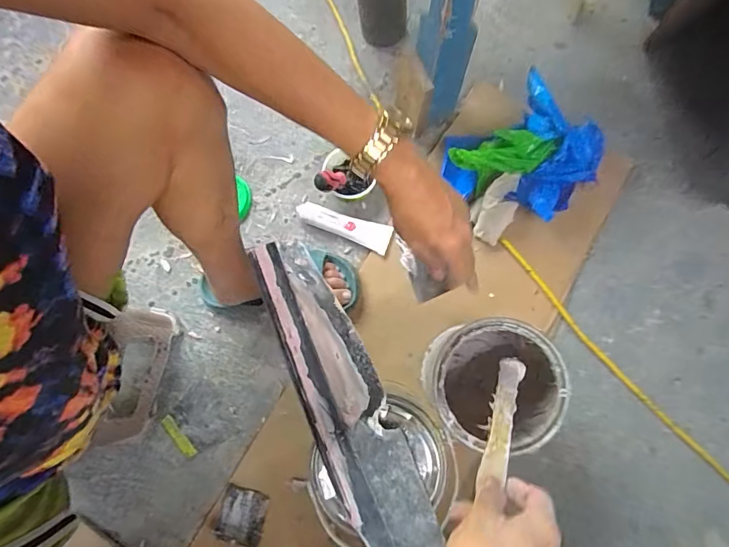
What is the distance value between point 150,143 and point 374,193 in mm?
485

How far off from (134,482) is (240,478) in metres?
0.175

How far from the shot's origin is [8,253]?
25.5cm

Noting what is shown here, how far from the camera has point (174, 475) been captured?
727 mm

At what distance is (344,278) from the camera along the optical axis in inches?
29.39

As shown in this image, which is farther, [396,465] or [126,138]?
[396,465]

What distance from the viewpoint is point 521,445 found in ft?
1.724

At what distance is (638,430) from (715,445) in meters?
0.121

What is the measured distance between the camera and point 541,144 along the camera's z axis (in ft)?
2.346

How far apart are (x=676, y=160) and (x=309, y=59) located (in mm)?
732

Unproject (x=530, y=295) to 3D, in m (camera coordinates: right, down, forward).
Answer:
(0.282, 0.038, 0.752)

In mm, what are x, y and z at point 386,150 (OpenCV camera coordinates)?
(19, -106, 383)

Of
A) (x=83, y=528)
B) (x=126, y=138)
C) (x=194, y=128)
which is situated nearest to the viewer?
(x=126, y=138)

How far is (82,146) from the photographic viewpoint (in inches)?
14.09

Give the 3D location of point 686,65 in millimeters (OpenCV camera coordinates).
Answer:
(599, -388, 819)

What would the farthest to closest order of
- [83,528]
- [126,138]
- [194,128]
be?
1. [83,528]
2. [194,128]
3. [126,138]

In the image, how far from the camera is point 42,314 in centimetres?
29.2

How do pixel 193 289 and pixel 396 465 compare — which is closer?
pixel 396 465

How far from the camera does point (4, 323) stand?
256mm

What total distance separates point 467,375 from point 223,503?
0.441m

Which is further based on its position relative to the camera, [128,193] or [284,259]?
[284,259]

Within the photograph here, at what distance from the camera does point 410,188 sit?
15.73 inches

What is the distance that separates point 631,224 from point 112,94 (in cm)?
78.0
